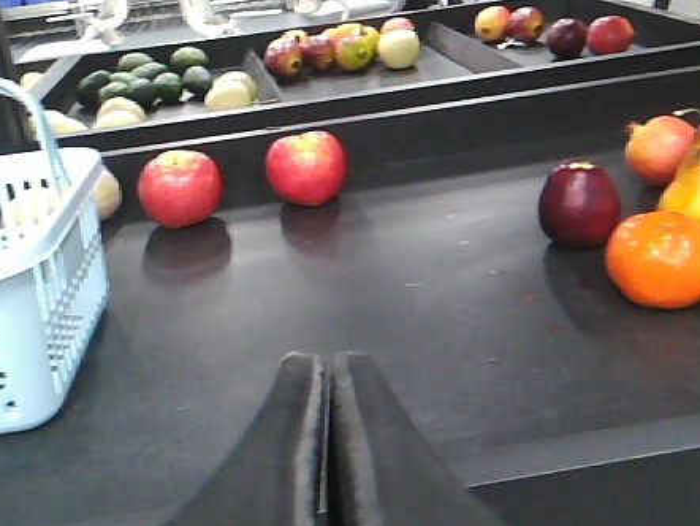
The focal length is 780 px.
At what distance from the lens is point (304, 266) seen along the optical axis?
81.5 cm

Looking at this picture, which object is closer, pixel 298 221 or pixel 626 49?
pixel 298 221

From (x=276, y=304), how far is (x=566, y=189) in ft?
0.97

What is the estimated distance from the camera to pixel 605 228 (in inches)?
29.88

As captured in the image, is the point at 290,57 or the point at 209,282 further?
the point at 290,57

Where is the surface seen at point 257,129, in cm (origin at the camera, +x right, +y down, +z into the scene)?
(-13.9, -19.9, 115.2)

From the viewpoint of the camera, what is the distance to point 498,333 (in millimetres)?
658

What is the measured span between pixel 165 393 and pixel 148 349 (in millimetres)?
77

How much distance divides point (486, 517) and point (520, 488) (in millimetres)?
355

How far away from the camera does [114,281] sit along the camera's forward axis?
831mm

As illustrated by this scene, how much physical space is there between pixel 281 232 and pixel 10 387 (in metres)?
0.39

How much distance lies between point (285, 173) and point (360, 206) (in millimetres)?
99

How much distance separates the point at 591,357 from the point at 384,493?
1.861 feet

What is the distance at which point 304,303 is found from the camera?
2.426 feet

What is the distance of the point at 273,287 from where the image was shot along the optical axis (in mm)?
778

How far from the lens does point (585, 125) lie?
1.10 m

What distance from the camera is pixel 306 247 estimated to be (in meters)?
0.86

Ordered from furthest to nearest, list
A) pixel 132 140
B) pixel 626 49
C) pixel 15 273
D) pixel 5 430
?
1. pixel 626 49
2. pixel 132 140
3. pixel 5 430
4. pixel 15 273

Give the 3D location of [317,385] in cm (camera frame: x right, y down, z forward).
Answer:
(-0.4, 1.7, 10.7)

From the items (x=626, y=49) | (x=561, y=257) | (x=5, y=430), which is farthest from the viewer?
(x=626, y=49)

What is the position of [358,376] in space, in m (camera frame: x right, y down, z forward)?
(0.001, 0.016, 0.113)

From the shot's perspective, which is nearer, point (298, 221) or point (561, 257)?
point (561, 257)

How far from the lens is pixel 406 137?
1.07 metres
